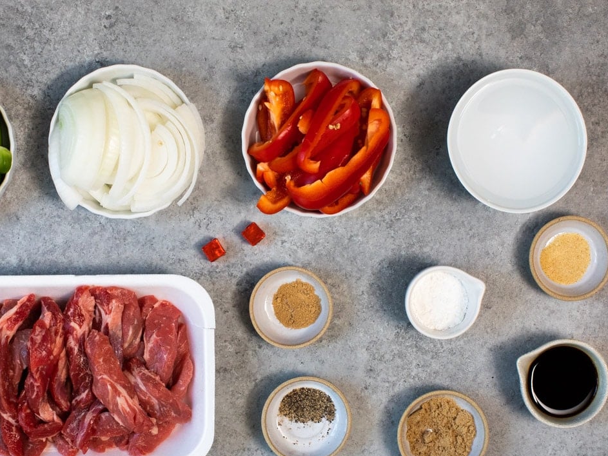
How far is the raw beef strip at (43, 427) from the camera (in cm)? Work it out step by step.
Opposite edges: (19, 398), (61, 430)
Real size: about 20.7 cm
Size in pixels = sqrt((61 - 19)^2 + (430 - 398)^2) = 53 px
Focal length: about 610 px
Depth = focal length * real size / size in pixels = 610 * 20.7 / 53 = 238.2 cm
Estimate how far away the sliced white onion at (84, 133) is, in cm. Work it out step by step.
Opposite edges: (87, 88), (82, 190)
Real size: about 36.7 cm
Size in pixels = sqrt((87 - 82)^2 + (190 - 88)^2) = 102 px
Depth = focal length * real size / size in pixels = 610 * 36.7 / 102 = 219.5 cm
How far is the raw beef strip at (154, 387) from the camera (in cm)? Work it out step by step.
Opposite edges: (127, 364), (187, 420)
Real size: about 32.4 cm
Size in pixels = sqrt((187 - 127)^2 + (420 - 364)^2) = 82 px
Depth = focal length * real size / size in pixels = 610 * 32.4 / 82 = 241.0 cm
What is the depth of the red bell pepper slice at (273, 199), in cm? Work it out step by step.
Opposite edges: (260, 211), (287, 192)
Real size: about 12.6 cm
Size in pixels = sqrt((287 - 260)^2 + (211 - 192)^2) = 33 px
Depth = focal length * real size / size in pixels = 610 * 12.6 / 33 = 232.9 cm
